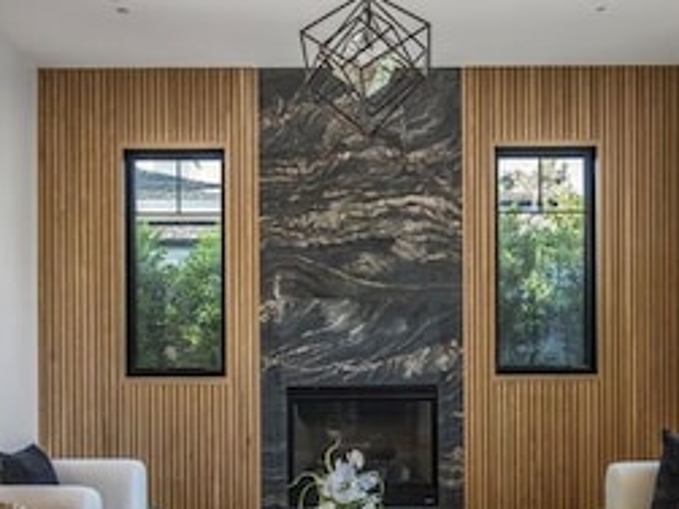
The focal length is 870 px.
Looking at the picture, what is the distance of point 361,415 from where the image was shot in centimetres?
611

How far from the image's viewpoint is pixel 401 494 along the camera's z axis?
19.8 ft

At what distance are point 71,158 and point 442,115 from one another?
8.60 ft

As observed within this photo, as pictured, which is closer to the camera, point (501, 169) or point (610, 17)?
point (610, 17)

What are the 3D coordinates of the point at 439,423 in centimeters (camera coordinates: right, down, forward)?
(71, 120, 603)

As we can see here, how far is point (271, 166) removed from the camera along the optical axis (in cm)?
622

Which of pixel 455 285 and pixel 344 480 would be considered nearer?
pixel 344 480

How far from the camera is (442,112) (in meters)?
6.27

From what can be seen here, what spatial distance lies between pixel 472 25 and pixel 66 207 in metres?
3.02

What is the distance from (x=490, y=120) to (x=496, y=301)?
1.27 meters

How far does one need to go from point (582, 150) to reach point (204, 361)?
309cm

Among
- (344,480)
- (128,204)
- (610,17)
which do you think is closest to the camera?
(344,480)

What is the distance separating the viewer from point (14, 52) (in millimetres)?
5902

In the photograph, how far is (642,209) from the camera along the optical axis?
620 centimetres

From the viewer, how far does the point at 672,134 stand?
6.26 meters

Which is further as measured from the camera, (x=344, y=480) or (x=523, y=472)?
(x=523, y=472)

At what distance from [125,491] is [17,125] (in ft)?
8.89

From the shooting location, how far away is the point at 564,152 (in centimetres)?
634

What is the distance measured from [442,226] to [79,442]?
299 cm

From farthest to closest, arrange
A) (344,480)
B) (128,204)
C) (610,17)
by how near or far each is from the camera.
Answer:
1. (128,204)
2. (610,17)
3. (344,480)

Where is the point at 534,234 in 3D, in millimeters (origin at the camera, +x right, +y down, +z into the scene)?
(1387, -125, 6257)

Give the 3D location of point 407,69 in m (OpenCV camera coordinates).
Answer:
(0.25, -0.67, 3.32)

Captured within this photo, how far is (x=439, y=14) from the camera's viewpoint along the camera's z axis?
17.3ft
